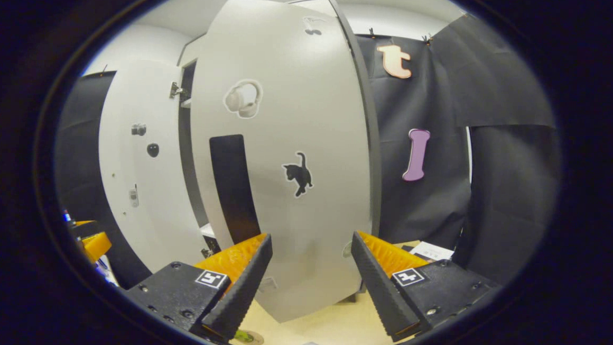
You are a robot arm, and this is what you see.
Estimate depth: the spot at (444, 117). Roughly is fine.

Approximately 64 cm.

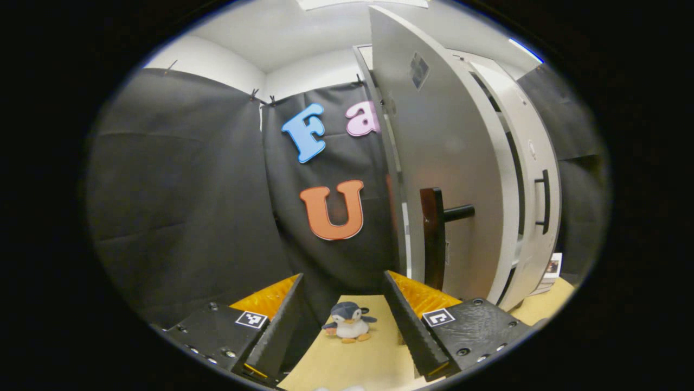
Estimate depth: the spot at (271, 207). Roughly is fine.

Approximately 88 cm.

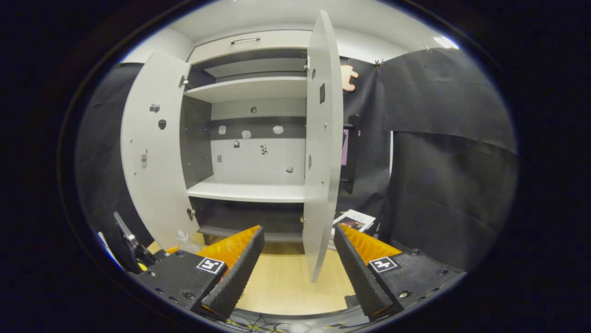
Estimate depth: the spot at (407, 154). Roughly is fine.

Approximately 71 cm.

